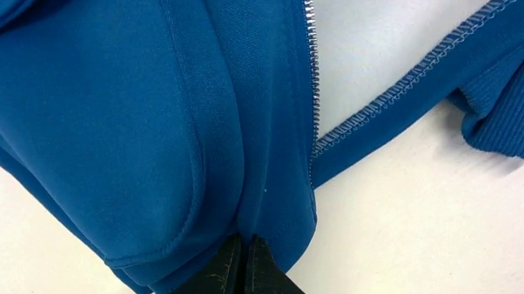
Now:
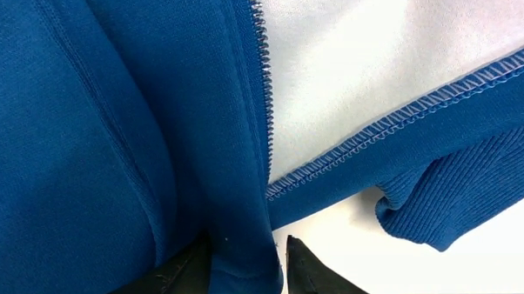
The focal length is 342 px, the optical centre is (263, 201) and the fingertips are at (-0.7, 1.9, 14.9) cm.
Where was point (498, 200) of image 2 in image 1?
out of view
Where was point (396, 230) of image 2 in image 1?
[484, 143]
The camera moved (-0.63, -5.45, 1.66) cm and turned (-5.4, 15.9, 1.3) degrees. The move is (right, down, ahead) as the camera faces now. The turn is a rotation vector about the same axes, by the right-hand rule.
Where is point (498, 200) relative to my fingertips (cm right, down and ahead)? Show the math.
In image 1: out of view, so can't triangulate
Depth by eye ≈ 14.1 cm
Right of the camera = (x - centre x) * depth / focal length = (498 - 263) * 14.1 / 342 = 9.7 cm
Down from the camera = (y - centre y) * depth / focal length = (200 - 201) * 14.1 / 342 = 0.0 cm
Offset = (right, down, depth) - fingertips = (9.7, 0.0, 14.1) - (-0.7, 1.9, 14.9) = (10.4, -1.9, -0.8) cm
Between the fingers? no
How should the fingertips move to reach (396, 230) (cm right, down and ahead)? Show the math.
In image 1: (484, 143)
Lens distortion: small
Corrected for the turn = (484, 143) rotated by (5.4, -15.9, -1.3) degrees = (369, 115)
Shift in y = 115 - 230 = -115 px
Pixels from centre = 115 - 201 = -86 px
Depth = (focal length * move down - pixels from centre * move ahead) / shift = (342 * (-5.45) - (-86) * 1.66) / (-115) = (-1863.9 - (-142.76)) / (-115) = -1721.14 / (-115) = 15.0 cm
Right of the camera = (x - centre x) * depth / focal length = (396 - 263) * 15.0 / 342 = 5.8 cm
Down from the camera = (y - centre y) * depth / focal length = (230 - 201) * 15.0 / 342 = 1.3 cm
Offset = (right, down, depth) - fingertips = (5.8, 1.3, 15.0) - (-0.7, 1.9, 14.9) = (6.5, -0.6, 0.1) cm
Between the fingers? no
